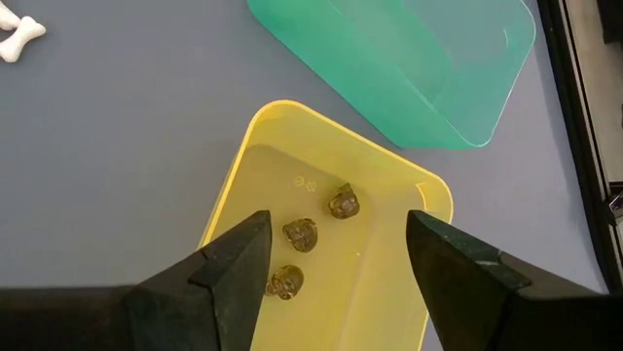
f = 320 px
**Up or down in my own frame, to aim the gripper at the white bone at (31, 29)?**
Up

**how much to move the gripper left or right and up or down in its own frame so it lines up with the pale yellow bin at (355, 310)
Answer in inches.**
0.8 in right, 4.1 in down

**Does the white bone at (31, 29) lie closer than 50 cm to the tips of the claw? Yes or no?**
Yes

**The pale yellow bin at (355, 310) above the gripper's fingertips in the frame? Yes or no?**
No

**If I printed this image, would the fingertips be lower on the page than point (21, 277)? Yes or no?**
No

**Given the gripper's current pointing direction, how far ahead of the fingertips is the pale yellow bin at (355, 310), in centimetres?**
About 7.3 cm

